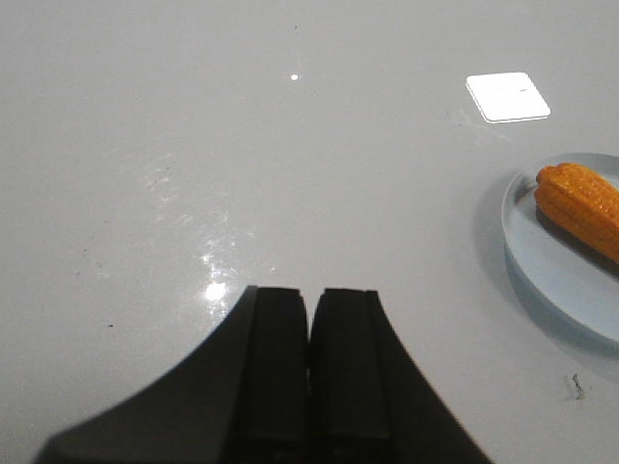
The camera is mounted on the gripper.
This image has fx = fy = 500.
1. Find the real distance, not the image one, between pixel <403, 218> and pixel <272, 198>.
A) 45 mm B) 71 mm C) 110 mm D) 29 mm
C
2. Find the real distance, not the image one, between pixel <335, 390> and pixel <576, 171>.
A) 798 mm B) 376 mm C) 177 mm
B
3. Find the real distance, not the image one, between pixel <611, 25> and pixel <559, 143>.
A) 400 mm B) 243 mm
B
